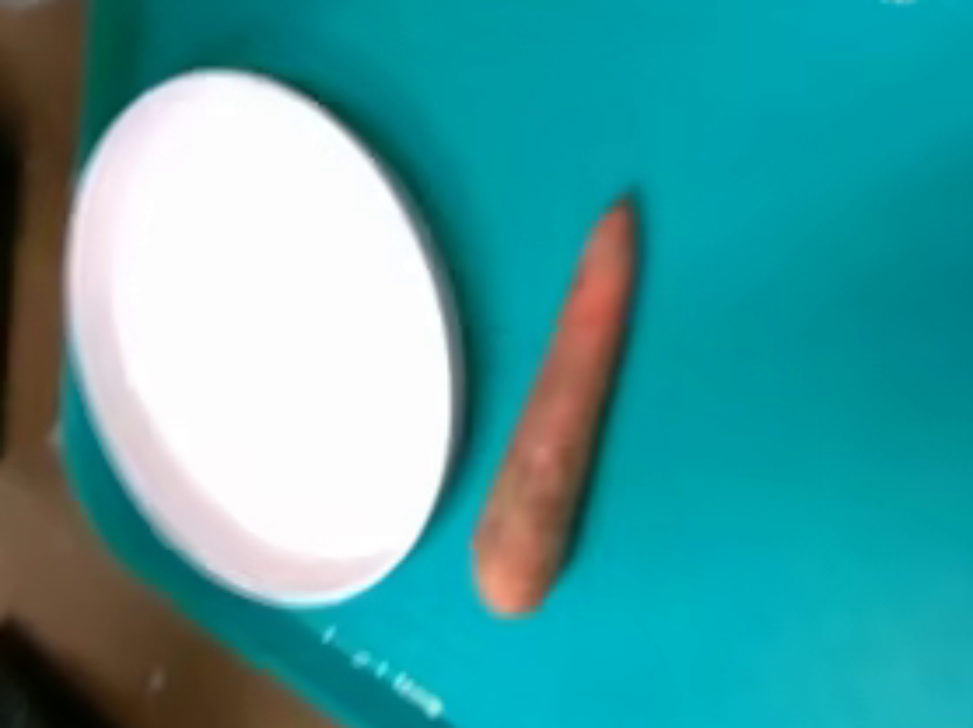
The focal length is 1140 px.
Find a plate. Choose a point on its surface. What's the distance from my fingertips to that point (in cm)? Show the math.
Where the fingertips would meet: pixel (474, 696), depth ≈ 9.5 cm
Plate: pixel (260, 337), depth ≈ 40.7 cm
Forward = object depth - fingertip depth = 40.7 - 9.5 = 31.2 cm
Right of the fingertips ≈ -7.7 cm
Down from the fingertips ≈ -1.4 cm
Total distance = √(forward² + right² + down²) = √(31.2² + (-7.7)² + (-1.4)²) = 32.2 cm
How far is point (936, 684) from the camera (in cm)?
29.3
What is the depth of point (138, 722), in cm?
51.4
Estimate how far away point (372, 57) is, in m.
0.363
